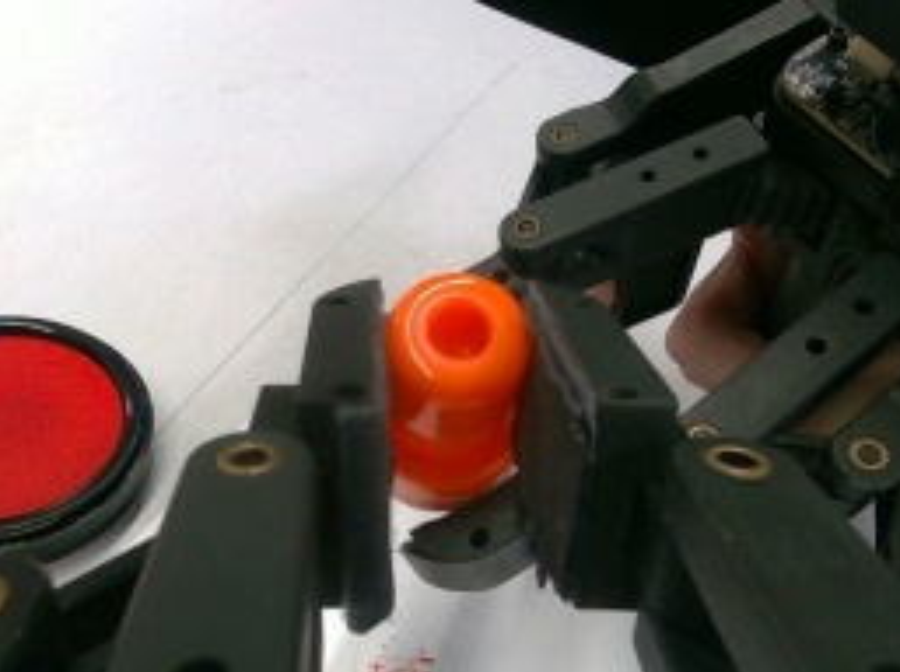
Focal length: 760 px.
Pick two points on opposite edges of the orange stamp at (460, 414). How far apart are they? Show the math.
Actual size ~ 3.4 cm
Edge pixels: (460, 274), (460, 505)
Apparent size = 505 - 274 = 231 px
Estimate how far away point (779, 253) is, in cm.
16.8
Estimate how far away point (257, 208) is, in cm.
27.0
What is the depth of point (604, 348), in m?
0.09
